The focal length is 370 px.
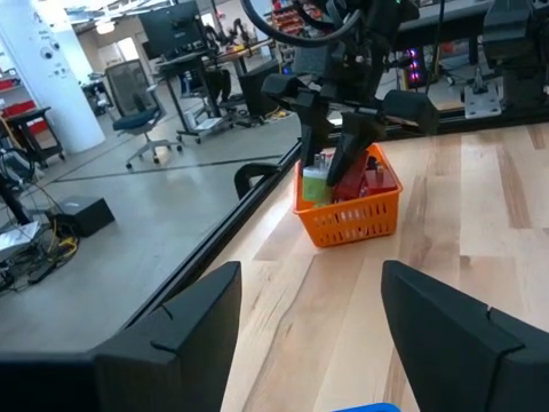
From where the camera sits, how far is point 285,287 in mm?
374

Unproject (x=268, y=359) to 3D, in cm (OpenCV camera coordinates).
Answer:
(-0.5, 12.5, 29.9)

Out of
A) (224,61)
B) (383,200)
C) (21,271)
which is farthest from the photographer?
(224,61)

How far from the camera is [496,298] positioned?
0.286 metres

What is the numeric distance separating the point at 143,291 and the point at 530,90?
1.935 meters

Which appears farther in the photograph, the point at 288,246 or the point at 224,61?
the point at 224,61

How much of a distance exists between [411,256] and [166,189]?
126.75 inches

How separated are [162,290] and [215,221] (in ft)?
6.862

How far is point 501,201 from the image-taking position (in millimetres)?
397

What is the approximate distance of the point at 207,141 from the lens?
4.403 m

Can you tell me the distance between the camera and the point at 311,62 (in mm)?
367

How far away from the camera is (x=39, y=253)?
2.812 meters

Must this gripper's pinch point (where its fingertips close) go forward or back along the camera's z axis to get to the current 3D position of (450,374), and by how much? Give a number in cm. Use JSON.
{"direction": "back", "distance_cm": 3.8}

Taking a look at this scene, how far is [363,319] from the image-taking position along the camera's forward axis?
0.307m

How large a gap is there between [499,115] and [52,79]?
18.375 ft

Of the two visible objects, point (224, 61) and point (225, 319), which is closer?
point (225, 319)

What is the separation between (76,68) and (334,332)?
590.0 centimetres

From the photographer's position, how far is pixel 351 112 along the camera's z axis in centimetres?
36.5

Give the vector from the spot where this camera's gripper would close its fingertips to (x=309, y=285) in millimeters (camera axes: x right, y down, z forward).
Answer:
(23, 59, 256)

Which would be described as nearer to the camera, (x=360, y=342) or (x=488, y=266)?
(x=360, y=342)

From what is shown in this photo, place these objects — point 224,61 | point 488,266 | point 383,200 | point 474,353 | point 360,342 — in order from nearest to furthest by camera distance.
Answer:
1. point 474,353
2. point 360,342
3. point 488,266
4. point 383,200
5. point 224,61

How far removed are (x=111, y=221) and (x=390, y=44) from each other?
3.088 meters

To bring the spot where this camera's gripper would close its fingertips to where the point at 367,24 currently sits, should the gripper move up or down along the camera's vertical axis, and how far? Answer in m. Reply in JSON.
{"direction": "up", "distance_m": 0.199}

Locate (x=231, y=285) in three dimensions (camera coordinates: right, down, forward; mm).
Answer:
(-10, 19, 88)

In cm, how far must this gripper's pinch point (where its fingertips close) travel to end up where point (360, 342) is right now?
20.6

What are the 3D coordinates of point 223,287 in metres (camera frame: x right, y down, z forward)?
(-0.012, 0.019, 0.085)

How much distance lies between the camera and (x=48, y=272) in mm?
2573
